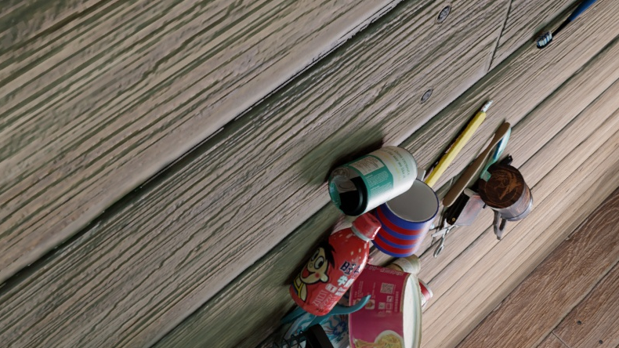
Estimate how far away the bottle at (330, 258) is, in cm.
88.0
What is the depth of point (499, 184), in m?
1.34
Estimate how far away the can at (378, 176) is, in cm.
77.4
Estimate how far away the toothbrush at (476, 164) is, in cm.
114.1
